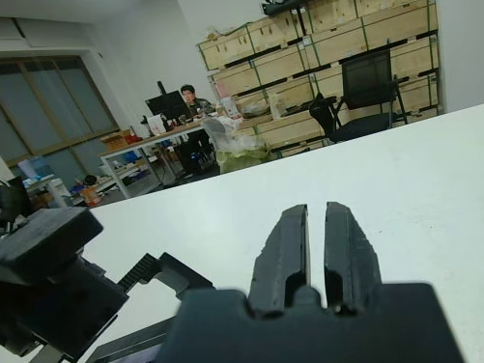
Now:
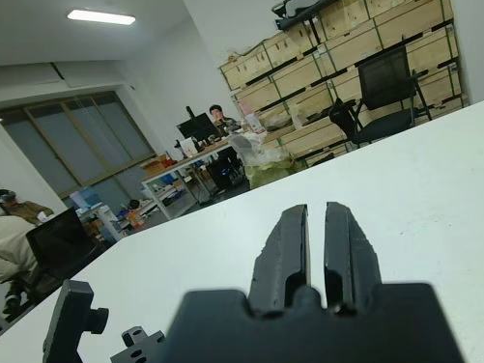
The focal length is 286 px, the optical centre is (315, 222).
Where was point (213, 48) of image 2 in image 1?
[193, 24]
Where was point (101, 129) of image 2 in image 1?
[61, 96]
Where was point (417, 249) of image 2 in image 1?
[398, 250]
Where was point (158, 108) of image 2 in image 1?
[127, 80]
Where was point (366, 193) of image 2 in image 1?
[346, 188]
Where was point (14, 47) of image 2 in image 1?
out of view
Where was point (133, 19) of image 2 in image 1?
out of view
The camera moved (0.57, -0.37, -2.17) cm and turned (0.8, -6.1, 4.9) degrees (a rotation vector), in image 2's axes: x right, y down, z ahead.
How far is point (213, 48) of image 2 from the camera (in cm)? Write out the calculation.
Match in image 1: (193, 24)
Lens distortion: small
Corrected for the turn = (193, 24) rotated by (-0.8, 6.1, -4.9) degrees = (213, 47)
Disparity in y = 47 − 48 = -1 px, too small to triangulate
Estimated depth ≈ 255.7 cm
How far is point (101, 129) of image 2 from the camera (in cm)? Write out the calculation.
Match in image 1: (61, 96)
Lens distortion: too large to triangulate
Estimated depth ≈ 407.5 cm
